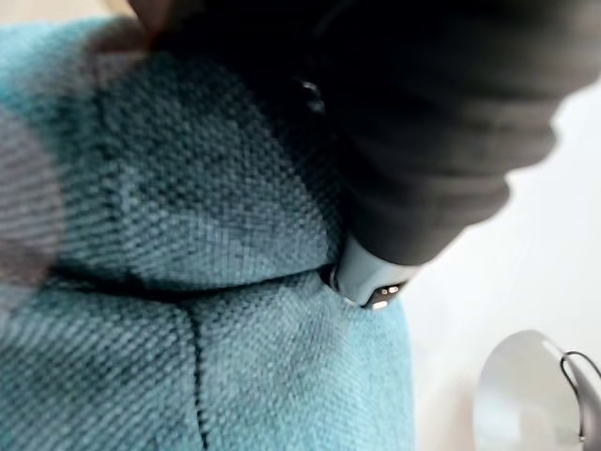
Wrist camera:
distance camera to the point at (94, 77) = 0.057 meters
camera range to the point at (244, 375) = 0.070 meters
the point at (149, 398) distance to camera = 0.061 meters
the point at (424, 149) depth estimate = 0.053 meters
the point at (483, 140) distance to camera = 0.051 meters
